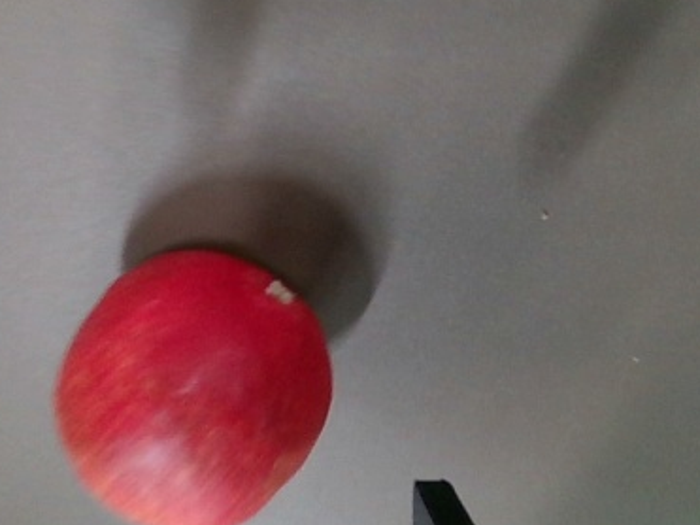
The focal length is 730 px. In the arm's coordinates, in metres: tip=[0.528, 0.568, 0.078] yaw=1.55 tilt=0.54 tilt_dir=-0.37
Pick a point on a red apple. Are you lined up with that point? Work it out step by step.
Red apple: pixel (195, 378)
Going straight down, the gripper lands at: (218, 429)
Error right in the picture ≈ -0.007 m
Error up in the picture ≈ 0.009 m
Picture right, in the arm's axes = (cos(yaw), sin(yaw)) = (cos(1.55), sin(1.55)) = (0.021, 1.000)
Picture up, in the arm's axes = (-sin(yaw), cos(yaw)) = (-1.000, 0.021)
Move = error right × picture right + error up × picture up = -0.007 × (0.021, 1.000) + 0.009 × (-1.000, 0.021) = (-0.009, -0.007) m
Target = tip + move = (0.528, 0.568) + (-0.009, -0.007) = (0.519, 0.561) m
Length of the move = √((-0.009)² + (-0.007)²) = 0.011 m
Lined up (within 0.02 m)? 0.011 < 0.02, so yes
